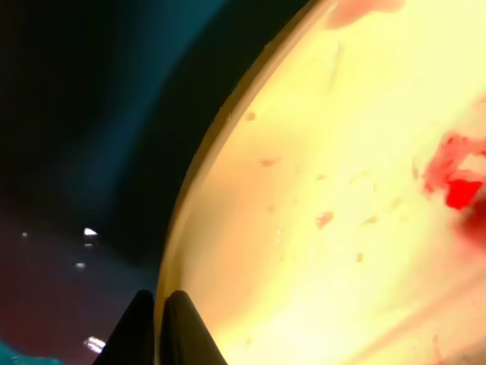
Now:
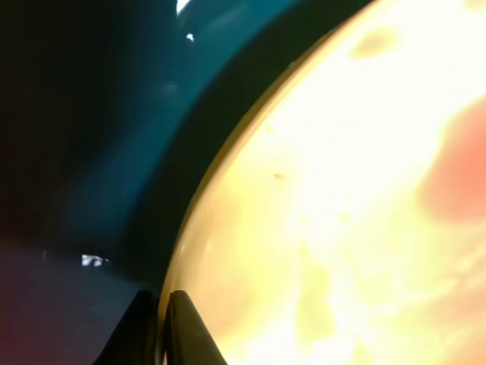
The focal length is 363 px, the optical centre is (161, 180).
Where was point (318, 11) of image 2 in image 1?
out of view
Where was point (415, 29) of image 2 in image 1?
out of view
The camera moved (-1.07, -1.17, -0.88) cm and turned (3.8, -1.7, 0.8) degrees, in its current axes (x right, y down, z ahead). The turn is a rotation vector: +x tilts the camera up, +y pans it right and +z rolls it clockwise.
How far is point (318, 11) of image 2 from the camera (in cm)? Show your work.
Match in image 1: out of view, so can't triangulate
Depth by eye ≈ 7.5 cm
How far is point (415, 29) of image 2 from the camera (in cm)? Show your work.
Match in image 1: out of view, so can't triangulate
Depth by eye ≈ 7.8 cm
